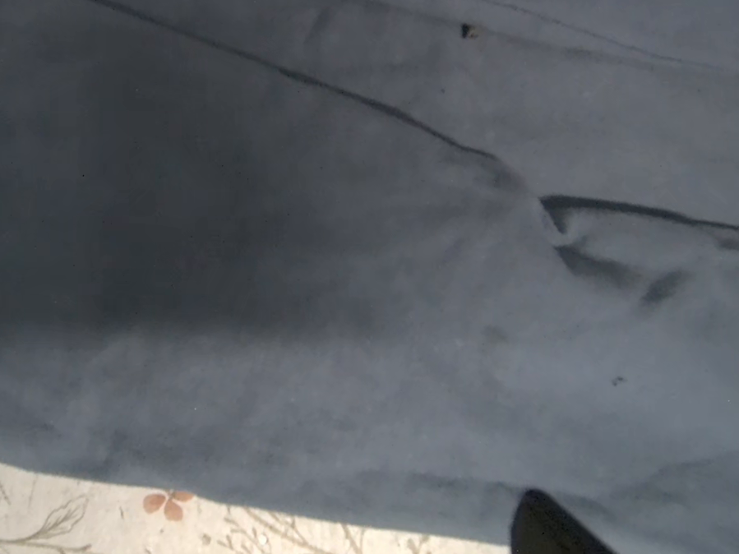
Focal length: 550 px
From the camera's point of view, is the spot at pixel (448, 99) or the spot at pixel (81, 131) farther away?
the spot at pixel (448, 99)

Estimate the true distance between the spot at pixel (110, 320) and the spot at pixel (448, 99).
0.114 metres

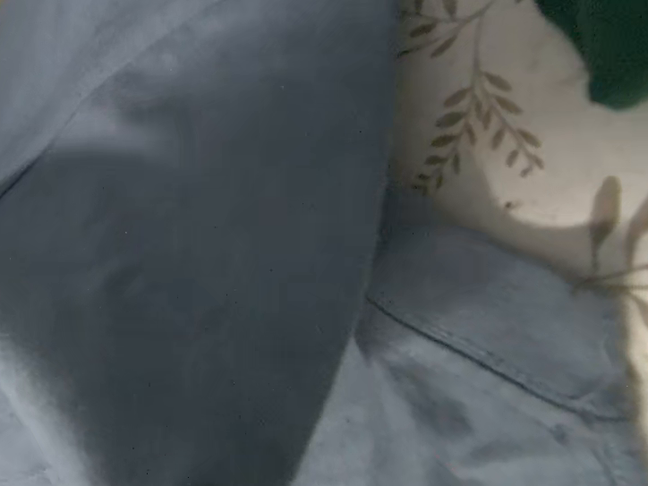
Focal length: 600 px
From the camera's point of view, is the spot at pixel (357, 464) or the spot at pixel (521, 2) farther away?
the spot at pixel (357, 464)

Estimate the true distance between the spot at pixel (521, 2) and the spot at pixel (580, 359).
0.074 metres

